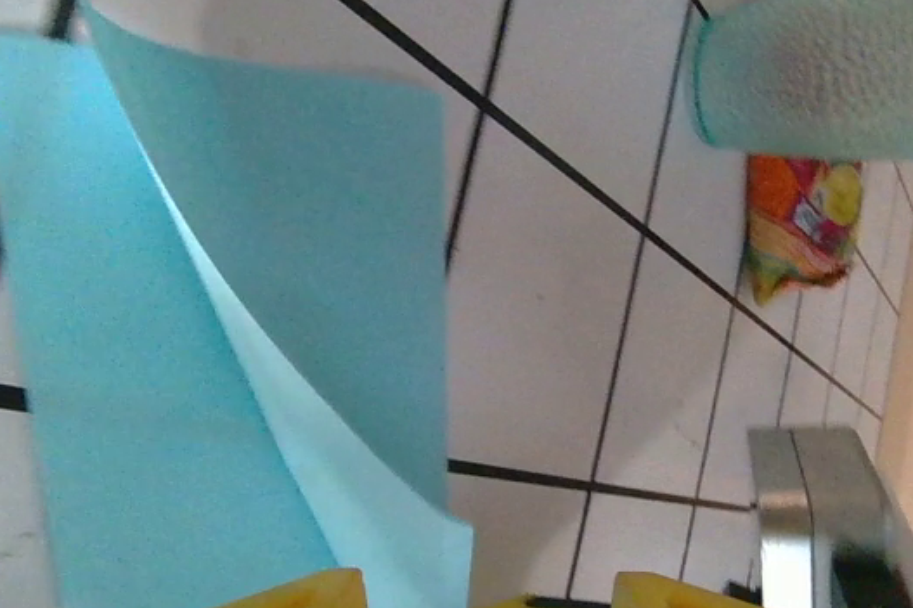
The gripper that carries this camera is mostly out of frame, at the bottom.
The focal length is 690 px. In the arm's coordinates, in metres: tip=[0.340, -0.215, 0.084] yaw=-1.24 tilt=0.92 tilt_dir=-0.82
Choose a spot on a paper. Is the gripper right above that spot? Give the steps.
Paper: pixel (222, 331)
Spot straight below the gripper: (209, 488)
Offset right in the picture ≈ 0.004 m
Offset up in the picture ≈ 0.033 m
Picture right, in the arm's axes = (cos(yaw), sin(yaw)) = (cos(-1.24), sin(-1.24)) = (0.325, -0.946)
Picture up, in the arm's axes = (-sin(yaw), cos(yaw)) = (0.946, 0.325)
Move = offset right × picture right + offset up × picture up = 0.004 × (0.325, -0.946) + 0.033 × (0.946, 0.325) = (0.033, 0.007) m
New position = tip + move = (0.340, -0.215) + (0.033, 0.007) = (0.373, -0.208) m
Distance to move = √(0.033² + 0.007²) = 0.034 m
Lined up (within 0.02 m)? 0.034 ≥ 0.02, so no
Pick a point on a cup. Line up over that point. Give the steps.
Cup: pixel (844, 47)
Spot straight below the gripper: (209, 488)
Offset right in the picture ≈ 0.197 m
Offset up in the picture ≈ 0.119 m
Picture right, in the arm's axes = (cos(yaw), sin(yaw)) = (cos(-1.24), sin(-1.24)) = (0.325, -0.946)
Picture up, in the arm's axes = (-sin(yaw), cos(yaw)) = (0.946, 0.325)
Move = offset right × picture right + offset up × picture up = 0.197 × (0.325, -0.946) + 0.119 × (0.946, 0.325) = (0.177, -0.148) m
New position = tip + move = (0.340, -0.215) + (0.177, -0.148) = (0.517, -0.363) m
Distance to move = √(0.177² + (-0.148)²) = 0.231 m
Already lined up (within 0.02 m)? 0.231 ≥ 0.02, so no
